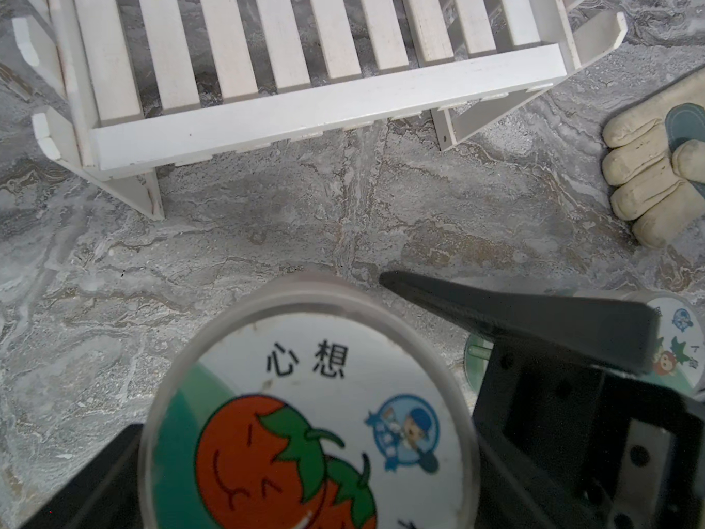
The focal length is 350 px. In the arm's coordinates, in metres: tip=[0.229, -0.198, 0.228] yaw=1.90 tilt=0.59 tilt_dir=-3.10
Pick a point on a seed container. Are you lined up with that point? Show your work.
Seed container: pixel (309, 430)
Going straight down, the gripper lands at: (309, 445)
Offset right in the image ≈ -0.002 m
Offset up in the image ≈ 0.009 m
Image right, in the arm's axes = (cos(yaw), sin(yaw)) = (cos(1.90), sin(1.90)) = (-0.323, 0.946)
Image up, in the arm's axes = (-sin(yaw), cos(yaw)) = (-0.946, -0.323)
Move = offset right * image right + offset up * image up = -0.002 * (-0.323, 0.946) + 0.009 * (-0.946, -0.323) = (-0.008, -0.005) m
Goal = tip + move = (0.229, -0.198) + (-0.008, -0.005) = (0.221, -0.203) m
Distance to move = sqrt((-0.008)^2 + (-0.005)^2) = 0.009 m
Lined up (within 0.02 m)? 0.009 < 0.02, so yes
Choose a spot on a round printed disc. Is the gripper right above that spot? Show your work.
Round printed disc: pixel (678, 328)
Going straight down, the gripper lands at: (309, 445)
Offset right in the image ≈ 0.325 m
Offset up in the image ≈ 0.006 m
Image right, in the arm's axes = (cos(yaw), sin(yaw)) = (cos(1.90), sin(1.90)) = (-0.323, 0.946)
Image up, in the arm's axes = (-sin(yaw), cos(yaw)) = (-0.946, -0.323)
Move = offset right * image right + offset up * image up = 0.325 * (-0.323, 0.946) + 0.006 * (-0.946, -0.323) = (-0.111, 0.306) m
Goal = tip + move = (0.229, -0.198) + (-0.111, 0.306) = (0.118, 0.108) m
Distance to move = sqrt((-0.111)^2 + 0.306^2) = 0.326 m
Lined up (within 0.02 m)? 0.326 >= 0.02, so no
